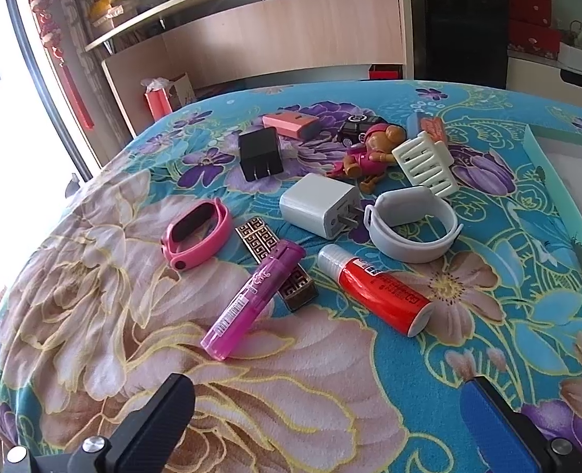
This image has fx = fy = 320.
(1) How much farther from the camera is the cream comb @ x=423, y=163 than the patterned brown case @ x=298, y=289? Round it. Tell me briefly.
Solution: Around 4 centimetres, I think.
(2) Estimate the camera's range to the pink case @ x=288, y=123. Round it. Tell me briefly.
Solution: Depth: 35 centimetres.
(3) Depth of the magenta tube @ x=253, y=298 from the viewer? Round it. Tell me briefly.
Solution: Estimated at 17 centimetres.
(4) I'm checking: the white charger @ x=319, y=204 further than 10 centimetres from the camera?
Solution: yes
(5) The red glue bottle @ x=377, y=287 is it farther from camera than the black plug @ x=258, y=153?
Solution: no
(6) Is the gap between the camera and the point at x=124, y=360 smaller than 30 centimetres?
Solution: yes
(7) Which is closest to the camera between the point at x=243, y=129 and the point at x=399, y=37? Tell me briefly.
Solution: The point at x=243, y=129.
